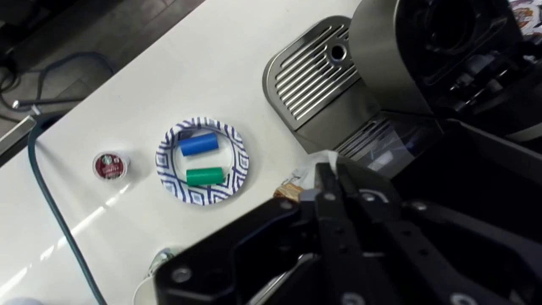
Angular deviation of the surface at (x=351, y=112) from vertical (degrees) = 78
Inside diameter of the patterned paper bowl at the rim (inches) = 5.3
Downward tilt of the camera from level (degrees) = 74
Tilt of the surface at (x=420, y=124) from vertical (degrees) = 1
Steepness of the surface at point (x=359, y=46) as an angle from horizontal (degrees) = 90
